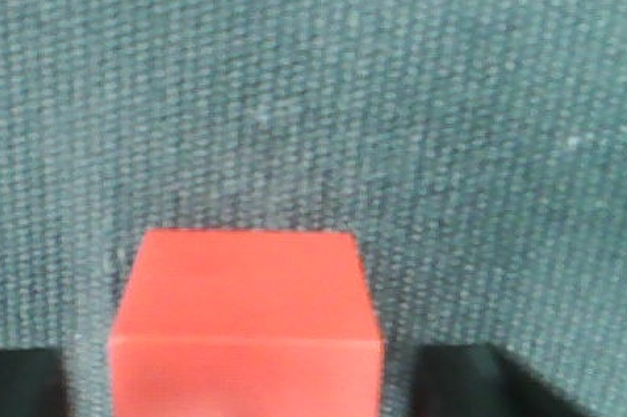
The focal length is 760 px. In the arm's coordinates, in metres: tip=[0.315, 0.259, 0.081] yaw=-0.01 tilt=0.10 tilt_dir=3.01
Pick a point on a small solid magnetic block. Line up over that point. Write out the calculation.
Small solid magnetic block: at (249, 348)
Spot straight below the gripper: (231, 382)
Gap right in the picture ≈ 0.004 m
Gap up in the picture ≈ 0.021 m
Picture right, in the arm's axes = (cos(yaw), sin(yaw)) = (cos(-0.01), sin(-0.01)) = (1.000, -0.010)
Picture up, in the arm's axes = (-sin(yaw), cos(yaw)) = (0.010, 1.000)
Move = gap right × picture right + gap up × picture up = 0.004 × (1.000, -0.010) + 0.021 × (0.010, 1.000) = (0.004, 0.021) m
New position = tip + move = (0.315, 0.259) + (0.004, 0.021) = (0.319, 0.280) m
Length of the move = √(0.004² + 0.021²) = 0.021 m
Lined up before moving (within 0.02 m)? 0.021 ≥ 0.02, so no
